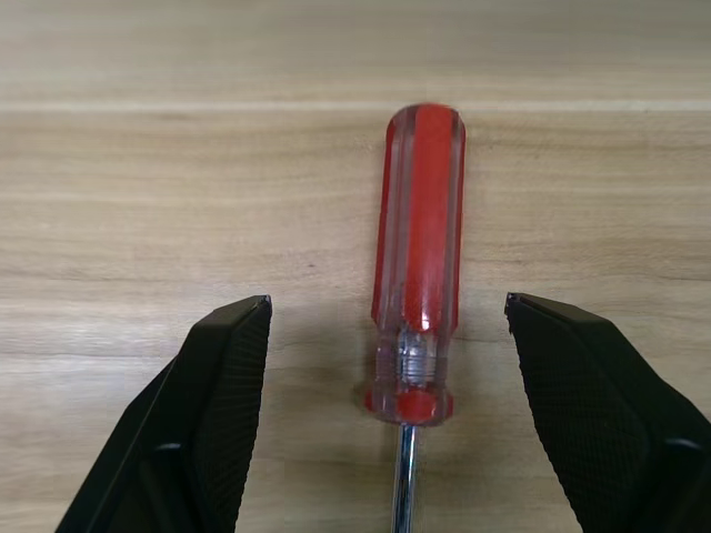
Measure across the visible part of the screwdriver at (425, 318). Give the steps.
Physical size ≈ 2.3 cm
Edges: (372, 316), (457, 320)
Size in pixels = √((457 - 372)² + (320 - 316)²) = 85 px
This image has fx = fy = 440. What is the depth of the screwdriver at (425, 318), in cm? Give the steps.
Depth = focal length · physical size / size in pixels = 440 · 2.3 / 85 = 11.9 cm
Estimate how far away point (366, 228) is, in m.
0.134
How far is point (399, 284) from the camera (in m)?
0.117
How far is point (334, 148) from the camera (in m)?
0.139
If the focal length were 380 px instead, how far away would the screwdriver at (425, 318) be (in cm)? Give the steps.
Depth = focal length · physical size / size in pixels = 380 · 2.3 / 85 = 10.3 cm
